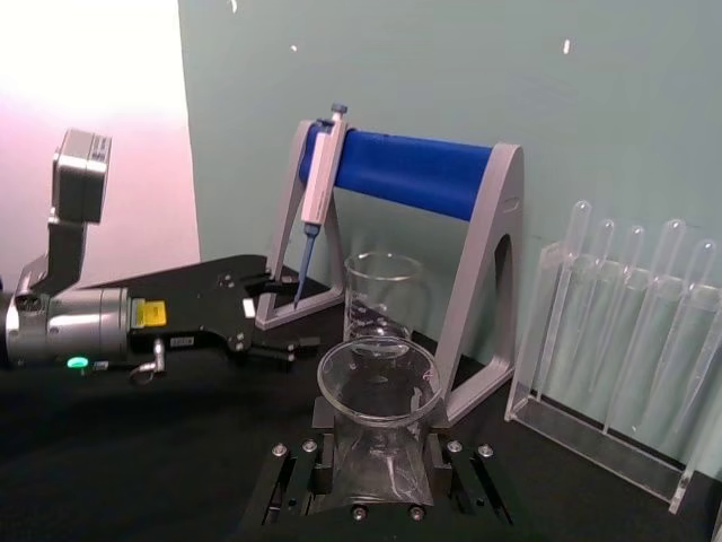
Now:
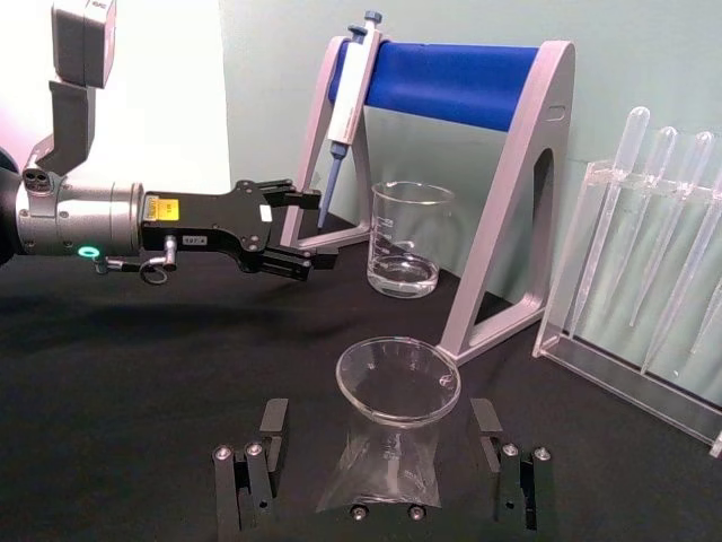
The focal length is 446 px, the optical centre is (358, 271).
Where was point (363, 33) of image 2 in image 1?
[331, 124]
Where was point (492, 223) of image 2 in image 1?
[460, 304]
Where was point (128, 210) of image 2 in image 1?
[117, 320]
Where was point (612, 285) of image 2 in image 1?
[571, 348]
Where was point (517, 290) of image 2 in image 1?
[485, 351]
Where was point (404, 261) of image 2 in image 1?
[378, 327]
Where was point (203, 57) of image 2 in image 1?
[171, 123]
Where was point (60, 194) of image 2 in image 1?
[50, 311]
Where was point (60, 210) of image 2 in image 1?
[50, 327]
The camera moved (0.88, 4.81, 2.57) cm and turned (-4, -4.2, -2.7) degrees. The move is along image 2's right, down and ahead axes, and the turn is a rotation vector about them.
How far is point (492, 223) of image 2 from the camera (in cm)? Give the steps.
Same point in image 1: (460, 304)
Lens distortion: small
Without the rotation = (460, 304) rotated by (4, 4.2, 2.7) degrees = (494, 279)
Shift in y = 279 - 223 = 56 px
Pixels from centre = 279 - 271 = 8 px
Depth = (focal length * move down - pixels from centre * move ahead) / shift = (446 * 4.81 - 8 * 2.57) / 56 = (2145.26 - 20.56) / 56 = 2124.7 / 56 = 37.9 cm
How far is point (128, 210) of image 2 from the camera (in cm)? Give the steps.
Same point in image 1: (117, 320)
Lens distortion: small
Without the rotation = (117, 320) rotated by (4, 4.2, 2.7) degrees = (157, 277)
Shift in y = 277 - 210 = 67 px
Pixels from centre = 277 - 271 = 6 px
Depth = (focal length * move down - pixels from centre * move ahead) / shift = (446 * 4.81 - 6 * 2.57) / 67 = (2145.26 - 15.42) / 67 = 2129.84 / 67 = 31.8 cm
